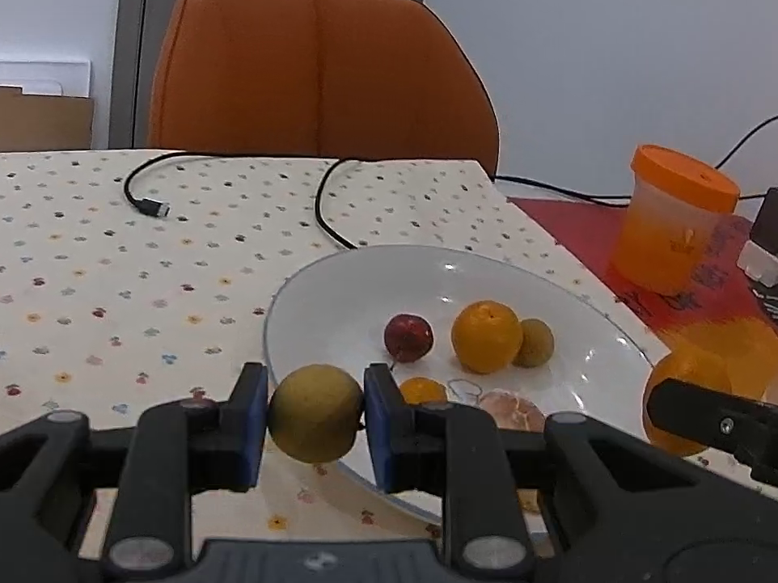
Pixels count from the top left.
(1) Packing a shelf left to right in the order shown in the photo, does the small orange fruit near (484, 331) go in after or before the orange-lidded jar near (682, 196)?
[1] after [2] before
Solution: 2
(2) If crop_x is updated from the small orange fruit near (484, 331)'s center x to the orange-lidded jar near (682, 196)'s center x, does the crop move toward the left or right?
[1] left [2] right
Solution: 2
(3) If you ran a tape measure from the lens to each object, which of the small orange fruit near (484, 331) or the small yellow-green fruit near (314, 416) would give the smaller reading?
[1] the small yellow-green fruit [2] the small orange fruit
Solution: 1
